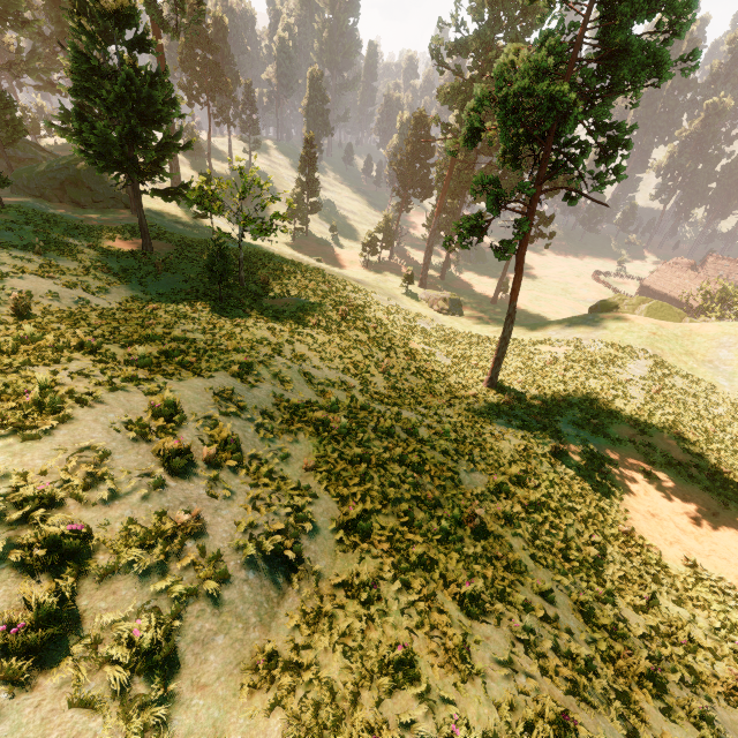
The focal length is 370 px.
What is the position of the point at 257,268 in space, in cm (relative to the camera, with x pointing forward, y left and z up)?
(2844, 858, 778)

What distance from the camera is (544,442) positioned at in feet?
54.0

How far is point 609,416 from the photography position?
2038cm

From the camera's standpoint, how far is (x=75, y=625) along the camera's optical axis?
4.25 metres

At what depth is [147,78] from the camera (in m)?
20.7

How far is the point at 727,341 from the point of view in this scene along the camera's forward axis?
109ft

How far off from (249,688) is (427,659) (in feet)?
8.84

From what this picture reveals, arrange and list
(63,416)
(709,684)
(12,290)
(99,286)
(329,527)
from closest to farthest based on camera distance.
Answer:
(63,416) → (329,527) → (709,684) → (12,290) → (99,286)

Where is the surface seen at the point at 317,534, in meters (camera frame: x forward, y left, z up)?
(7.40, 1.03, -3.32)

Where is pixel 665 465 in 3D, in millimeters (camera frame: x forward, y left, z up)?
(16875, -13579, -4403)

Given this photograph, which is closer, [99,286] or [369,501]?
[369,501]

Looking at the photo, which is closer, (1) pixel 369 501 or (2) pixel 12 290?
(1) pixel 369 501

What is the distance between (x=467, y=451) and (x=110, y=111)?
2612 cm

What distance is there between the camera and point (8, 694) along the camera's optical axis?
3.64 meters

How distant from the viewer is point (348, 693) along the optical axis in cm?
491

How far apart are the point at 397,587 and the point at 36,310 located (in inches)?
594

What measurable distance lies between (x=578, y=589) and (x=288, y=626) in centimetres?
800

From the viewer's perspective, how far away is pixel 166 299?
1984cm

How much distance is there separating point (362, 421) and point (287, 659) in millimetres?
7591

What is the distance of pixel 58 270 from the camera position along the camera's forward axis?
17516 millimetres

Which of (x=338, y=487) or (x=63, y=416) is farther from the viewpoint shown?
(x=338, y=487)

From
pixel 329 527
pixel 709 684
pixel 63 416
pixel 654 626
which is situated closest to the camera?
pixel 63 416

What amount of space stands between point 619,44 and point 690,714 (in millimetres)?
21063
